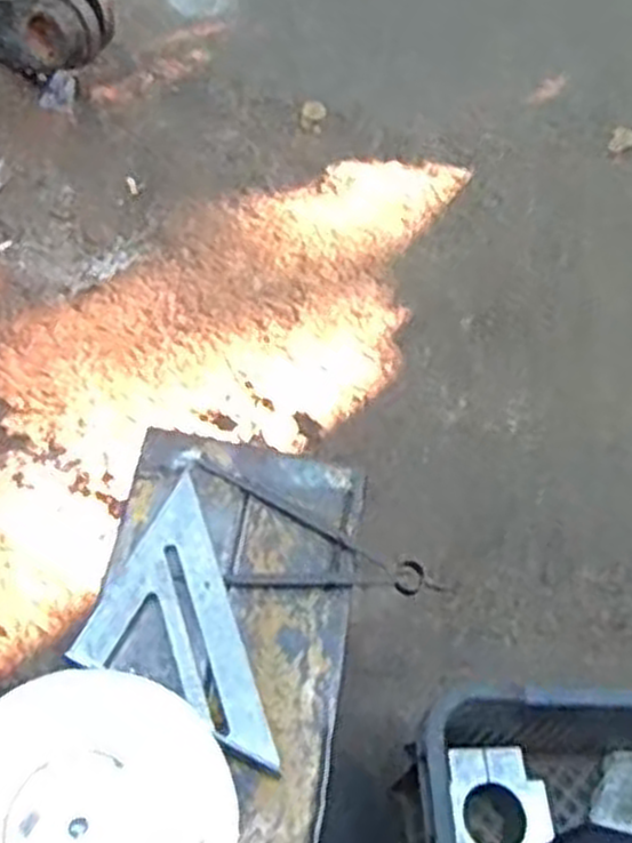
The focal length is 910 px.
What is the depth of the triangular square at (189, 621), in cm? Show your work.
Endpoints: (66, 652), (280, 772)
Physical size ≈ 19.0 cm
Apparent size = √((280 − 66)² + (772 − 652)²) = 245 px
Depth = focal length × physical size / apparent size = 910 × 19.0 / 245 = 70.6 cm
